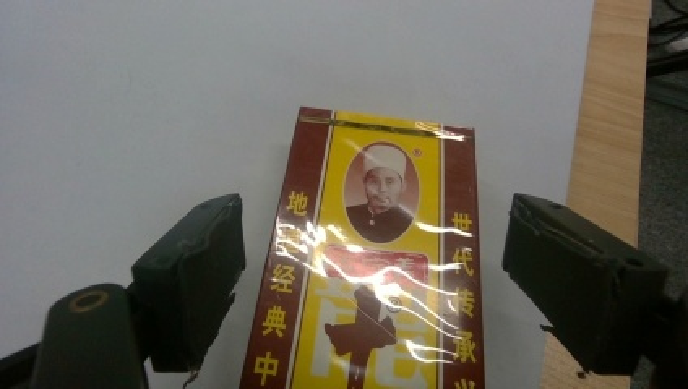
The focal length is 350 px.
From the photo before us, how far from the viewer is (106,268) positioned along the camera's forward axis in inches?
4.66

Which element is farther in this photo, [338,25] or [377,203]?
[338,25]

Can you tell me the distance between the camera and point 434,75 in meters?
0.156

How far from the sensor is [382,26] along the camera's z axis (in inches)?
6.63

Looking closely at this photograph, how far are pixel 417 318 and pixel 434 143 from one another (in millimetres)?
54

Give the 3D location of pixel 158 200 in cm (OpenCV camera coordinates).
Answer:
(-6.8, 0.2, 12.9)

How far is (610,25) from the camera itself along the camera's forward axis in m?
0.193

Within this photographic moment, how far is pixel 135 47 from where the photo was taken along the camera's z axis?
162 mm

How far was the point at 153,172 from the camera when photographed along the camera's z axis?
0.440 ft

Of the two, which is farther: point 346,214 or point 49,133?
point 49,133

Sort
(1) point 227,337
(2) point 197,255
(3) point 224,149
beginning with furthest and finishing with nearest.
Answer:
1. (3) point 224,149
2. (1) point 227,337
3. (2) point 197,255

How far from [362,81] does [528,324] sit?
11.3cm

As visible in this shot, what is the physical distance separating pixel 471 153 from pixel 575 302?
0.054 meters

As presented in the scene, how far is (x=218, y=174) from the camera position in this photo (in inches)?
5.25

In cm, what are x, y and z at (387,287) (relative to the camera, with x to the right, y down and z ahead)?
(1.1, 2.5, 9.3)

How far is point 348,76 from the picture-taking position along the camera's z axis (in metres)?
0.154
